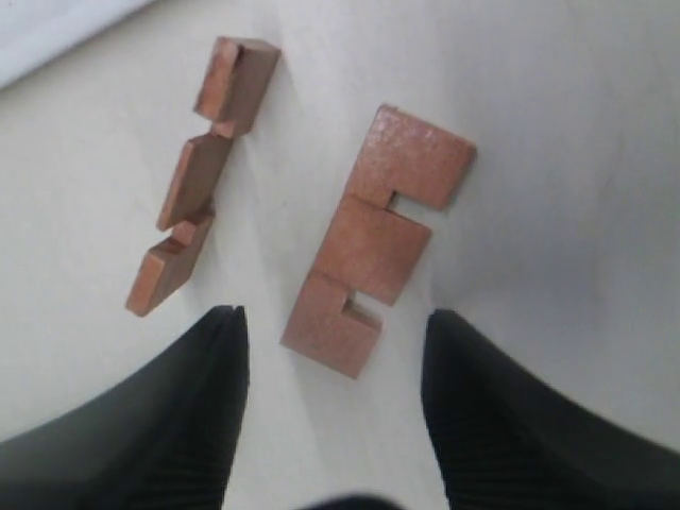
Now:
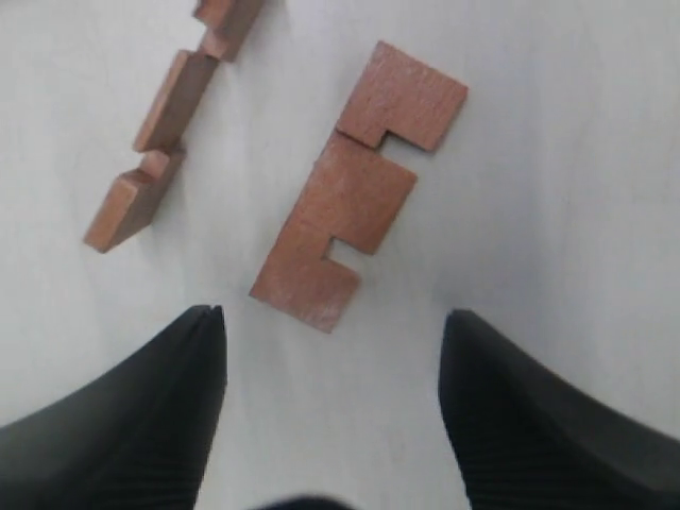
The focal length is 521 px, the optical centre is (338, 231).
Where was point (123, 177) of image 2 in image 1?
[153, 252]
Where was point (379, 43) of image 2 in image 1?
[381, 107]
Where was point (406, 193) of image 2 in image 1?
[419, 249]
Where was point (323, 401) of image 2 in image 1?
[356, 439]
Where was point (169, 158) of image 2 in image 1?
[196, 227]
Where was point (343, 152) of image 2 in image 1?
[355, 212]
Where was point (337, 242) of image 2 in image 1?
[358, 294]
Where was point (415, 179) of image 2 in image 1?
[430, 233]
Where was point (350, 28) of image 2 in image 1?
[353, 93]
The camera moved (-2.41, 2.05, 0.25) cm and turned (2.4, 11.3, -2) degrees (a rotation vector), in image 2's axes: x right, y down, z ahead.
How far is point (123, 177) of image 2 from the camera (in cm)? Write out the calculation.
Same point in image 1: (153, 252)
Lens distortion: small
Corrected for the turn = (153, 252) rotated by (-2.4, -11.3, 2) degrees = (25, 268)
Parallax in x = 25 - 123 = -98 px
Pixels from centre = 25 - 338 = -313 px
Depth = (focal length * move right - pixels from centre * move ahead) / parallax = (521 * (-2.41) - (-313) * 0.25) / (-98) = (-1255.61 - (-78.25)) / (-98) = -1177.36 / (-98) = 12.0 cm
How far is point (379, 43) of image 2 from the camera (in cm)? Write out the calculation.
Same point in image 1: (381, 107)
Lens distortion: small
Corrected for the turn = (381, 107) rotated by (-2.4, -11.3, 2) degrees = (282, 129)
Parallax in x = 282 - 379 = -97 px
Pixels from centre = 282 - 338 = -56 px
Depth = (focal length * move right - pixels from centre * move ahead) / parallax = (521 * (-2.41) - (-56) * 0.25) / (-97) = (-1255.61 - (-14)) / (-97) = -1241.61 / (-97) = 12.8 cm
